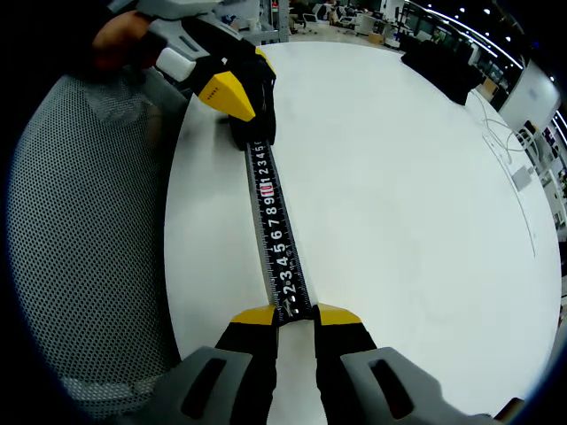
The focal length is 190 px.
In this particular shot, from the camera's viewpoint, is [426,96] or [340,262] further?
[426,96]

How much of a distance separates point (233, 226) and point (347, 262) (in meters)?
0.10

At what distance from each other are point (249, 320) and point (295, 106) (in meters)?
0.24

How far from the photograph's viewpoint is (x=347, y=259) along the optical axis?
5.48 inches

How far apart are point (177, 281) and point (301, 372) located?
0.410 feet

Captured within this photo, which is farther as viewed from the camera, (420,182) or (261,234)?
(420,182)

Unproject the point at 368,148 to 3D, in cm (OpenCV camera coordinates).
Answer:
(8.5, -7.7, 18.3)

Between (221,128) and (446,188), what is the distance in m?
0.28

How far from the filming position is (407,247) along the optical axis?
14.0 centimetres

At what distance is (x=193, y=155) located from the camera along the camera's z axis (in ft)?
0.61

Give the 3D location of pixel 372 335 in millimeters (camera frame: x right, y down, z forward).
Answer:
(64, 90, 115)

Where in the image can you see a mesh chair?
[81,249]

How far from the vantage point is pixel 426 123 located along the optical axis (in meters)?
0.21

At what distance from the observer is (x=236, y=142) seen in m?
0.18

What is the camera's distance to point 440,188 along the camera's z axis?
163mm

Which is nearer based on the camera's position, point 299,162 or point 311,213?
point 311,213

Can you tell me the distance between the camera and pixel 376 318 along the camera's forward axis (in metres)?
0.12

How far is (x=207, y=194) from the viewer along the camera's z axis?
165 mm
